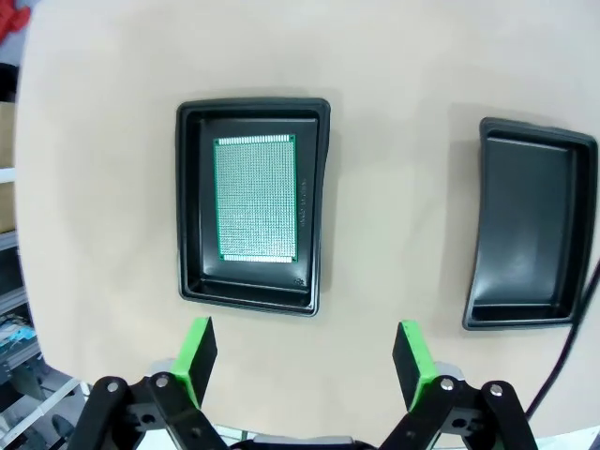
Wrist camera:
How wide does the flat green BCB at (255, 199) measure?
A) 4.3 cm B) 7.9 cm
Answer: B)
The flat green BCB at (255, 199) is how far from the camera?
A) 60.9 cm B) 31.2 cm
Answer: B)
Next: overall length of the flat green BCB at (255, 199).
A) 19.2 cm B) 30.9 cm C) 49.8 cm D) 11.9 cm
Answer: D)
